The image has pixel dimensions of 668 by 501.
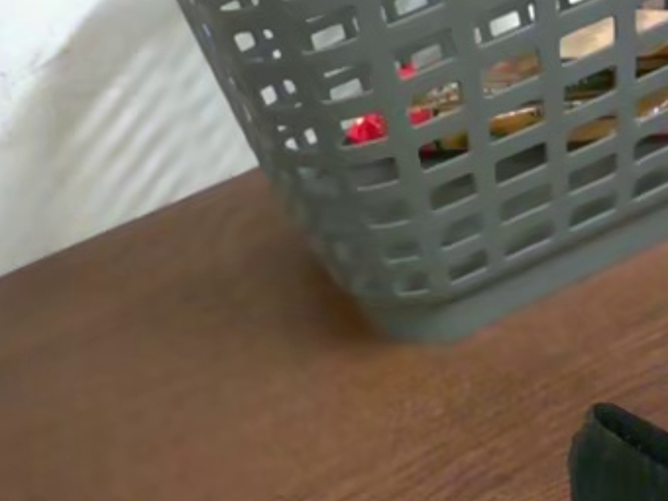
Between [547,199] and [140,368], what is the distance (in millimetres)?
270

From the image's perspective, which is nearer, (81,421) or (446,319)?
(446,319)

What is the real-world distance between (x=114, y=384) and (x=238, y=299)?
0.329 ft

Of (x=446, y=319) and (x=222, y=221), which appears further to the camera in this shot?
(x=222, y=221)

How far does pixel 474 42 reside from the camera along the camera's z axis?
24.7cm

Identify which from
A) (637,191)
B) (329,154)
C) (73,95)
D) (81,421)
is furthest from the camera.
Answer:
(73,95)

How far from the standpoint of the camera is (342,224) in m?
0.30

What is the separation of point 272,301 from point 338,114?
20.7 cm

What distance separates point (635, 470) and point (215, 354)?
340mm

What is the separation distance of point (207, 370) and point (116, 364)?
0.250 feet

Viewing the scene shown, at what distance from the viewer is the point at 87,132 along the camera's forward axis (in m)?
0.56

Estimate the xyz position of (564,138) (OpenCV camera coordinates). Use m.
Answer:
(0.101, -0.050, 0.291)

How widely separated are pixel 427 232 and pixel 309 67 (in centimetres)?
9.7

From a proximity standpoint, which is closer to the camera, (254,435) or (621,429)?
(621,429)

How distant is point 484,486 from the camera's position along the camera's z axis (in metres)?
0.28

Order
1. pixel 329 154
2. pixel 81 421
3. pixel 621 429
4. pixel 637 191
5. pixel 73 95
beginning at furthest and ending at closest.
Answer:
pixel 73 95
pixel 81 421
pixel 637 191
pixel 329 154
pixel 621 429

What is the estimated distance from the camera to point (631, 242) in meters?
0.36

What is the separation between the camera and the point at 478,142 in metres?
0.28

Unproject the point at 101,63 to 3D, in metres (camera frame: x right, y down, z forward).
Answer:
(-0.204, -0.163, 0.533)

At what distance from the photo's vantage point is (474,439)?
30.4 centimetres

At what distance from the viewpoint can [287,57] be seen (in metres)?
0.24

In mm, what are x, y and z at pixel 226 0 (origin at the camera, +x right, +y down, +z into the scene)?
(-41, -95, 236)

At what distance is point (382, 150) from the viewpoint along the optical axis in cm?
26.4
